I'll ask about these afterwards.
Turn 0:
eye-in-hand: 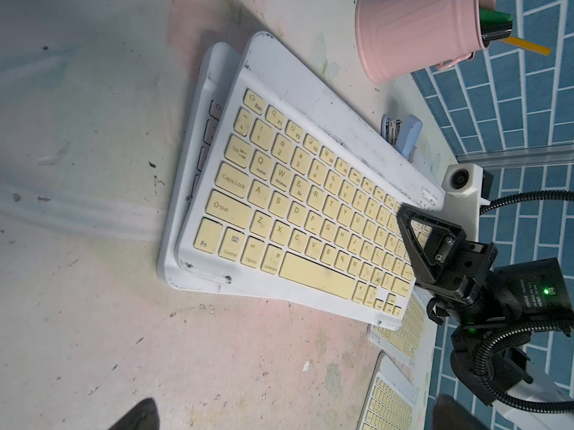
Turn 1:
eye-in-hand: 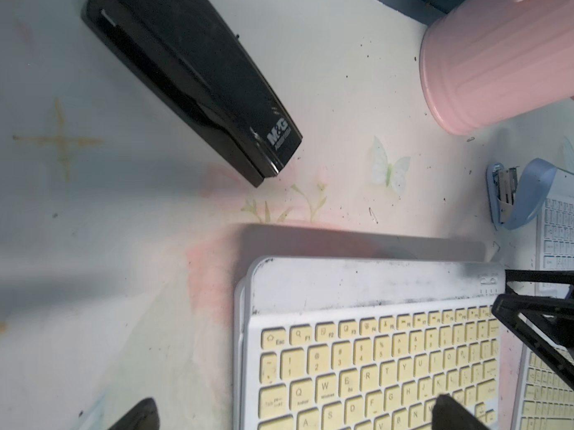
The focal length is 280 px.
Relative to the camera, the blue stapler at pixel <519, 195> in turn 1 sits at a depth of 24.7 cm.
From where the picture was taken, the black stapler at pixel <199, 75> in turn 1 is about 11.6 cm away.
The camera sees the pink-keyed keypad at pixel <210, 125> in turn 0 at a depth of 18.3 cm.
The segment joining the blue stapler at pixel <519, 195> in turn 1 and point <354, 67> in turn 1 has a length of 18.7 cm.
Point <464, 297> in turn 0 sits 24.5 cm from the camera.
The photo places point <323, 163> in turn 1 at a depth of 18.2 cm.
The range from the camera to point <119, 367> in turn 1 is 12.4 cm.
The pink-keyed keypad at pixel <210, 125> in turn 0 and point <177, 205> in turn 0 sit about 5.2 cm from each other.
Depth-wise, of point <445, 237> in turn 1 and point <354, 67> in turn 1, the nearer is point <354, 67> in turn 1.
